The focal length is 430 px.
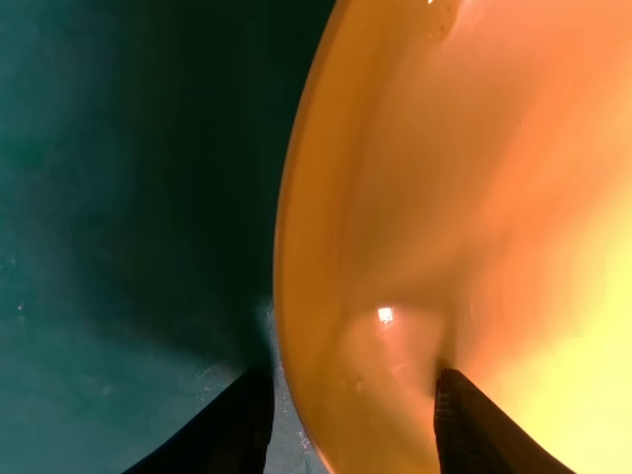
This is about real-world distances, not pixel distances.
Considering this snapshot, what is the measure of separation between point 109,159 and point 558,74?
8.0 centimetres

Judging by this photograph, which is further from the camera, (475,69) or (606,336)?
(606,336)

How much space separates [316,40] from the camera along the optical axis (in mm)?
69

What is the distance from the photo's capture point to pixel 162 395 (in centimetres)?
10.2

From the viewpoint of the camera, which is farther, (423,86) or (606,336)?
(606,336)

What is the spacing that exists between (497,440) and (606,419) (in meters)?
0.063

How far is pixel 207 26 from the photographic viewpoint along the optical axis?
0.229 feet

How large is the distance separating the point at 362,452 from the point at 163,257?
60 millimetres

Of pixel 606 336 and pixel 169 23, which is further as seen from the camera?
pixel 606 336

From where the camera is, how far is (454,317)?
0.284 feet

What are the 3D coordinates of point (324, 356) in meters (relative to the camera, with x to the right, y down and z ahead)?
(0.002, 0.024, 0.086)

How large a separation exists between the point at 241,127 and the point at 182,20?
0.018m

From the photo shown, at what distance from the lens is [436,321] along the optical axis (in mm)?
87

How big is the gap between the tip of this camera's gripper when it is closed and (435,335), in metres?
0.023

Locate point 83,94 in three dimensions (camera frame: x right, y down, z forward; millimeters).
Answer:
(-38, -24, 74)

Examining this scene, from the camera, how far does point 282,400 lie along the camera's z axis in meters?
0.103

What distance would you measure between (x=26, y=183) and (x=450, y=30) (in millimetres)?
78

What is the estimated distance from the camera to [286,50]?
0.233ft

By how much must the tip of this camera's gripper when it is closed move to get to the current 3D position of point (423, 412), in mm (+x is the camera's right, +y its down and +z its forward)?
(17, 6, 0)

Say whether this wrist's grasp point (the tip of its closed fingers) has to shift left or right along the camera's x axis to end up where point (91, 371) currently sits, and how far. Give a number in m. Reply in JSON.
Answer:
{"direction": "left", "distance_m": 0.058}

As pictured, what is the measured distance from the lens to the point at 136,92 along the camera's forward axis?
7.4 cm

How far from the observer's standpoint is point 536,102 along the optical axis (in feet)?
0.233

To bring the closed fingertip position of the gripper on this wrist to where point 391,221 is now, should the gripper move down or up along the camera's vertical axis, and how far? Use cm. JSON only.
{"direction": "up", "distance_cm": 3.7}

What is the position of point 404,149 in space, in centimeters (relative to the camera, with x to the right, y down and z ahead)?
(1.6, -1.5, 7.3)
